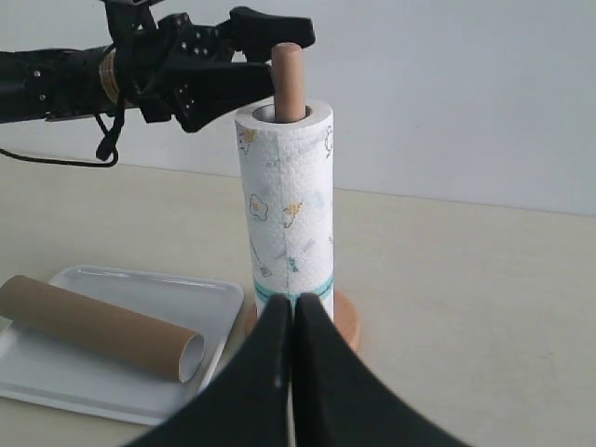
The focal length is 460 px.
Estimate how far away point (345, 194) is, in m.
0.779
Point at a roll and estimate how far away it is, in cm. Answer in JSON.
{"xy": [286, 158], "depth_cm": 36.1}
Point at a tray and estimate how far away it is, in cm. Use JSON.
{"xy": [47, 372], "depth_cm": 49.5}
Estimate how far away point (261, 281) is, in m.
0.440
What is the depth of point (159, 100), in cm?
35.5
